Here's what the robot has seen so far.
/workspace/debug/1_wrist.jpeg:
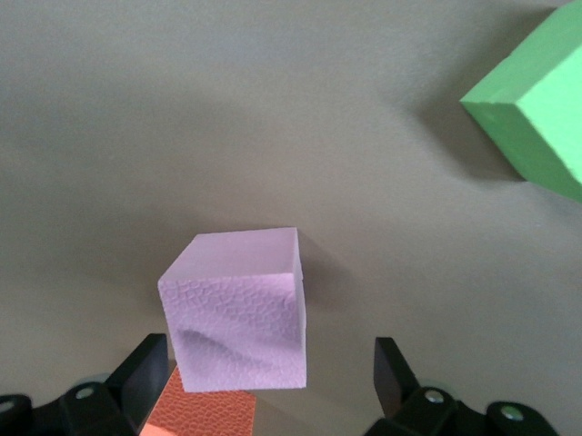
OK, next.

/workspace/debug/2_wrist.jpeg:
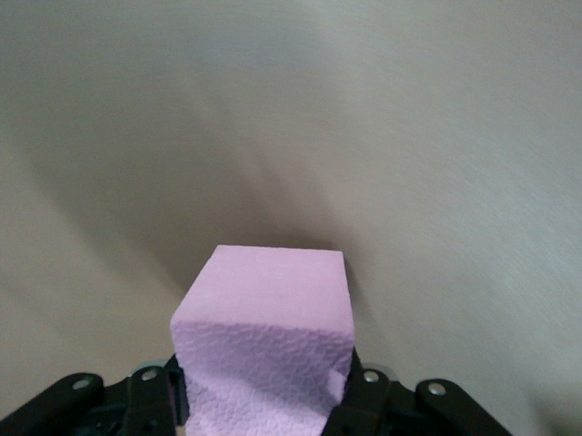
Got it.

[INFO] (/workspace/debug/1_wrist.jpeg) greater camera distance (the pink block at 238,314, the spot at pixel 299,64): spot at pixel 299,64
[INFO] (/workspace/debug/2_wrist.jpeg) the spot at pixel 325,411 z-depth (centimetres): 12
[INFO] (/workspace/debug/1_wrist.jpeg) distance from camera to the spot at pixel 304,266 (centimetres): 21
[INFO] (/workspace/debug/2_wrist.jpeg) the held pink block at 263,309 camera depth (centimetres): 12
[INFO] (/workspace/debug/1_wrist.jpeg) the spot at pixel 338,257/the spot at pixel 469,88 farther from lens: spot at pixel 338,257
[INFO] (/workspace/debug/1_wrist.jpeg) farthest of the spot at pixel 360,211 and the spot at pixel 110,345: spot at pixel 110,345
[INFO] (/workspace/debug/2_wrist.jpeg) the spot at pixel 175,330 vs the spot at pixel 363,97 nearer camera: spot at pixel 175,330
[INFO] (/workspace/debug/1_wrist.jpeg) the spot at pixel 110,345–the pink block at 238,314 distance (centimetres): 13
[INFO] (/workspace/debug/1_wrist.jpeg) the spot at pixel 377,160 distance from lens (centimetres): 19
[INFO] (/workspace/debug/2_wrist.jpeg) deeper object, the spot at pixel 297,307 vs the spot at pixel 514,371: spot at pixel 514,371
